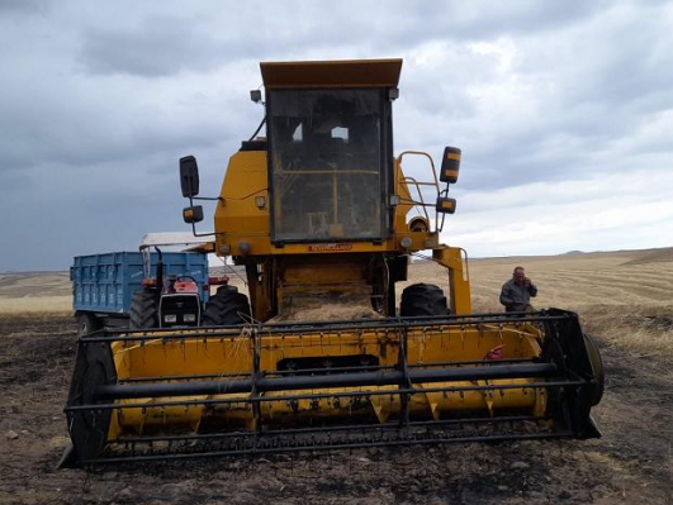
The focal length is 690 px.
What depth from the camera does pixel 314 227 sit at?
24.3 ft

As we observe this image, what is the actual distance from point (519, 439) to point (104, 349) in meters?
3.22

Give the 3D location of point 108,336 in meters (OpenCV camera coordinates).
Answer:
(-1.76, 0.65, 5.33)

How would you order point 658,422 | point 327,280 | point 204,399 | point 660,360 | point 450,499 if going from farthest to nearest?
point 660,360, point 327,280, point 658,422, point 204,399, point 450,499

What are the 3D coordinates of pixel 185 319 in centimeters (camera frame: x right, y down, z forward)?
(-204, 91, 934)

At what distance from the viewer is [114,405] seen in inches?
192

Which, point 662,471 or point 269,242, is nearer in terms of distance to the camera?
point 662,471

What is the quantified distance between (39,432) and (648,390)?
22.7ft

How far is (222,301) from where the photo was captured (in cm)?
754

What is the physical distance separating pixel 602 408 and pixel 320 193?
3801mm

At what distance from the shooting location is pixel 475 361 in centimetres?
576

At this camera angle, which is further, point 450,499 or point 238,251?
point 238,251

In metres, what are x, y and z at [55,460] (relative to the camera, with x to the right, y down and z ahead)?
(-2.32, 1.71, 5.72)

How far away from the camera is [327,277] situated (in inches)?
307

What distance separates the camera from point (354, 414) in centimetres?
543

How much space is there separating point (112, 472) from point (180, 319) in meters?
4.21

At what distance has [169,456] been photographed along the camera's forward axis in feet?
16.1

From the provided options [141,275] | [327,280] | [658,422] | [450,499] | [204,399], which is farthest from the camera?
[141,275]

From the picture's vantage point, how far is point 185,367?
6.08 meters

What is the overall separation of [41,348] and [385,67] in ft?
42.3

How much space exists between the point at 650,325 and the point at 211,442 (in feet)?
33.4

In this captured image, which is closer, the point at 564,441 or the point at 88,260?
the point at 564,441

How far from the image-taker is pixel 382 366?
572 centimetres
